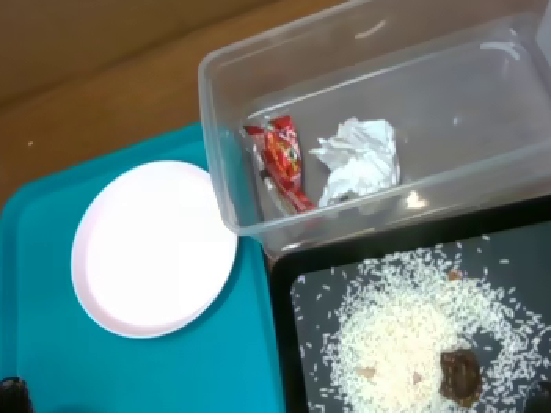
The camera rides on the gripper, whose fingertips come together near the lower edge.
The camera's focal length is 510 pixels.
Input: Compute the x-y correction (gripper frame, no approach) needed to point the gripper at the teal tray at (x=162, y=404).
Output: 10.8 centimetres left; 28.5 centimetres down
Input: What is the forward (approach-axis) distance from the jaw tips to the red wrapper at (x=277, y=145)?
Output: 42.7 centimetres
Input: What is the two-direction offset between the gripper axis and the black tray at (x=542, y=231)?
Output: 22.5 centimetres right; 11.7 centimetres down
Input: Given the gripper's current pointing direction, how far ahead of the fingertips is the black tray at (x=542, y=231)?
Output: 31.9 centimetres
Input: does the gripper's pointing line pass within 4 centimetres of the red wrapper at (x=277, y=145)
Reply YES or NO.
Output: NO
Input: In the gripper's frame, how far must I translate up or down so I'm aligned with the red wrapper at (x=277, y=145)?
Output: 7.3 centimetres down
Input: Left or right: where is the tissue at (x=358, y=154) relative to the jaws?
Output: Right
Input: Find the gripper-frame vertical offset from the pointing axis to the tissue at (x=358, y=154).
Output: 6.4 centimetres down
